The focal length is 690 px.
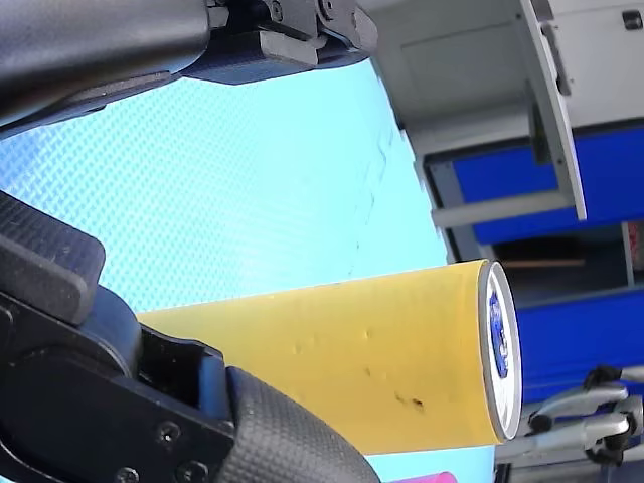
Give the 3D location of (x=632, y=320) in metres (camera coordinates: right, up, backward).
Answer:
(1.649, -0.222, -2.714)

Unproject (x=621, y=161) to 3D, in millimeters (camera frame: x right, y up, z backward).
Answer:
(1398, 445, -2366)

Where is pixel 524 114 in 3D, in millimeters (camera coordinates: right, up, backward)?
(950, 598, -2363)

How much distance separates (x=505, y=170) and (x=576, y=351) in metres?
0.939

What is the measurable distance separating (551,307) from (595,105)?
101.9cm

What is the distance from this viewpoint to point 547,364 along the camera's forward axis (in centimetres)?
286.7

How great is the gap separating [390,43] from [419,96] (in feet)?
0.776

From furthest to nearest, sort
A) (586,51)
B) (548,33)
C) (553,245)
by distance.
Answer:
(553,245) → (586,51) → (548,33)

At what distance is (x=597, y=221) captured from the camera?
260.2 cm

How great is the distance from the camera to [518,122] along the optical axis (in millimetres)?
2393

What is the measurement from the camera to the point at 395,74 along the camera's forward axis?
95.64 inches

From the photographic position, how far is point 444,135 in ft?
8.314

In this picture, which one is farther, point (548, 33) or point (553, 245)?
point (553, 245)

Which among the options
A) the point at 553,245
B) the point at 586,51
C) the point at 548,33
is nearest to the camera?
the point at 548,33

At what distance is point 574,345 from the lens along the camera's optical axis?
2824 mm

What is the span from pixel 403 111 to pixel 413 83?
0.132 meters

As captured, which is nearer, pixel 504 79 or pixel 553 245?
pixel 504 79

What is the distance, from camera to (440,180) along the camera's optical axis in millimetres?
2649

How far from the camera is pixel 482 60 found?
228.7 cm

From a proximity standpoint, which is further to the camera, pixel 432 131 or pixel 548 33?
pixel 432 131

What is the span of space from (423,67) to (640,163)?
987 millimetres

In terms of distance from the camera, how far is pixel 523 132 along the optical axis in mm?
2412

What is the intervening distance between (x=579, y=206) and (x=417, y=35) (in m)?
0.945
